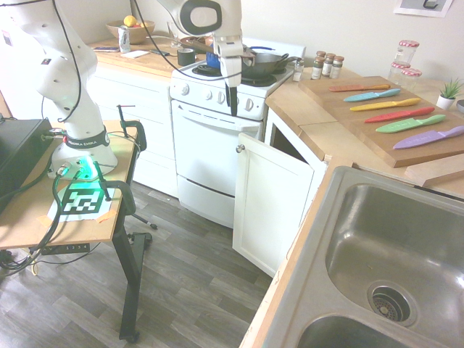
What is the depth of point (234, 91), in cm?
85.0
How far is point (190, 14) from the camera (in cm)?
72.9
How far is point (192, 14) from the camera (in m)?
0.729
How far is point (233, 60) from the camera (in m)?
0.776
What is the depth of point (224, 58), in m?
0.778
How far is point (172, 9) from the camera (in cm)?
81.9
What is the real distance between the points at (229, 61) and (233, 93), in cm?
10.3
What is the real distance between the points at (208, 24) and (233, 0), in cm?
9.4
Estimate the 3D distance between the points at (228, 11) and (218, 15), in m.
0.032
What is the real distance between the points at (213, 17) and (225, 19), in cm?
3.9
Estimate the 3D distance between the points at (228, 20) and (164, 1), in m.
0.196
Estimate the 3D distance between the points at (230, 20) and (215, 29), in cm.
4.7
